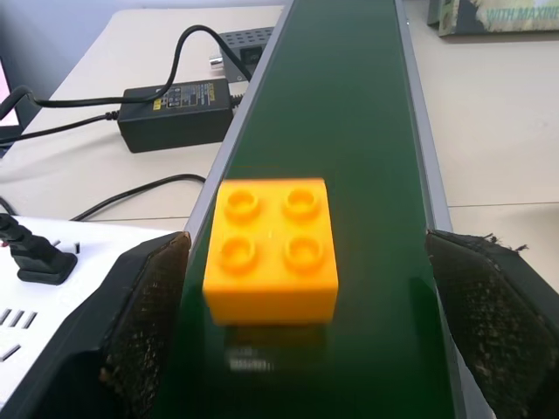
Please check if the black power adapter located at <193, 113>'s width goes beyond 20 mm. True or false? true
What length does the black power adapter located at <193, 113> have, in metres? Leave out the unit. 0.088
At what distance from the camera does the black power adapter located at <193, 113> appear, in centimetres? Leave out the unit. 26.6
